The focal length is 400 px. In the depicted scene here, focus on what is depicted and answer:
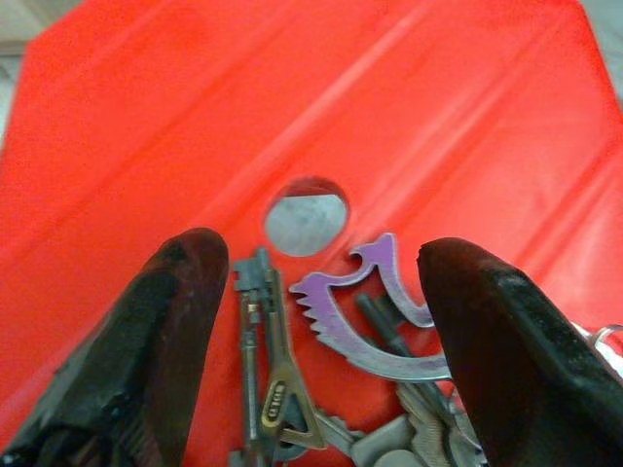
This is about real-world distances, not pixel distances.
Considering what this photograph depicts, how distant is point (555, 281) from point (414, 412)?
2.59 inches

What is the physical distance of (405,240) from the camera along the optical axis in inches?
5.50

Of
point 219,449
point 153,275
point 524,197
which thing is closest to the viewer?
point 153,275

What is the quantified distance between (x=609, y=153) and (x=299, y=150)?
0.116m

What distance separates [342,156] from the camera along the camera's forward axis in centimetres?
15.3

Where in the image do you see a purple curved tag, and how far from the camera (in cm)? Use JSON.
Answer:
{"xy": [369, 311], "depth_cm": 12.6}

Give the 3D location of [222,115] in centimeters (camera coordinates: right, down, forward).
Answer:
(-3.6, -4.6, 16.1)

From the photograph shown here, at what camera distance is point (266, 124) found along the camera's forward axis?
0.521 feet

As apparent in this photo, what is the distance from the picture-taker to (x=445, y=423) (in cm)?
10.8

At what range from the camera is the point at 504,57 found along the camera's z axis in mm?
164

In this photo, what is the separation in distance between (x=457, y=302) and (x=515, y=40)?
14.1 centimetres

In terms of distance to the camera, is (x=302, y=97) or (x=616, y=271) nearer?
(x=616, y=271)

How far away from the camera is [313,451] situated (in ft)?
0.365

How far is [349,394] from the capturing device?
12.0 centimetres

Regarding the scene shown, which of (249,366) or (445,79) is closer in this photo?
(249,366)

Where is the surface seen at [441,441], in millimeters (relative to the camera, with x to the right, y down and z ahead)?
(36, 58, 107)

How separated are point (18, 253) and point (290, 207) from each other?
0.099m

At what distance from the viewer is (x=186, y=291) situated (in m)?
0.069
